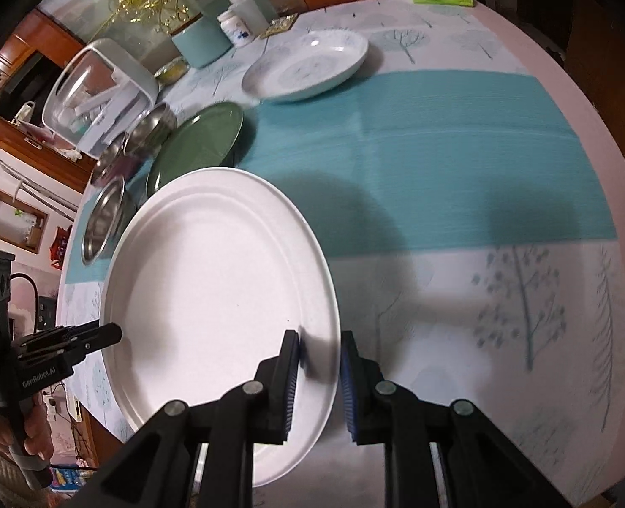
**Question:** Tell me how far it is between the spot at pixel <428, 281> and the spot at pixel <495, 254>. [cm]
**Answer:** About 5.6 centimetres

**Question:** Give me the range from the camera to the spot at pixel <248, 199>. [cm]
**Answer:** About 14.4 centimetres

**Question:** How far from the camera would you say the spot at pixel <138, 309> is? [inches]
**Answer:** About 7.3 inches

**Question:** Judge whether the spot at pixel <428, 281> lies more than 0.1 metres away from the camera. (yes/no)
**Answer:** Yes

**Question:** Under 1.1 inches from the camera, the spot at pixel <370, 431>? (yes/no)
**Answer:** No

